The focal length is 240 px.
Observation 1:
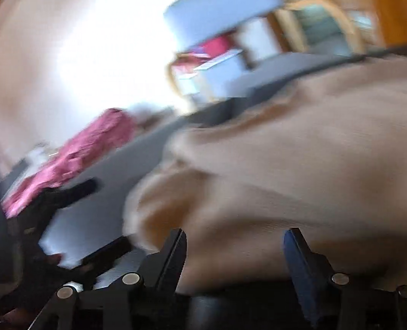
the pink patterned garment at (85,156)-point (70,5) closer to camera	the pink patterned garment at (85,156)
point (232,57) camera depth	2.00 meters
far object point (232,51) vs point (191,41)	point (232,51)
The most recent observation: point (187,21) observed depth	0.79 meters
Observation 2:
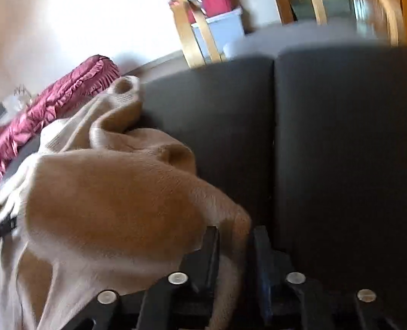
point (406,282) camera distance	0.08 meters
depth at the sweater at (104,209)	0.13 meters
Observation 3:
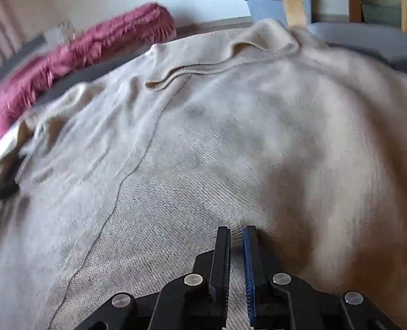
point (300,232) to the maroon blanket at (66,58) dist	1.35 meters
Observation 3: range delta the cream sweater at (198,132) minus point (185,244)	0.06 meters
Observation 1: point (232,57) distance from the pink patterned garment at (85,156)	1.52 meters
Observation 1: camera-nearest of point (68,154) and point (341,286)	point (341,286)
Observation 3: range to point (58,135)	0.31 meters
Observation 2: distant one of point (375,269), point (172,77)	point (172,77)
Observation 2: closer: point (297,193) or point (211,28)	point (297,193)
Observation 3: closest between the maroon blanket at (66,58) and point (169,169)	point (169,169)
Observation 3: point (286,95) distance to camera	0.19 meters
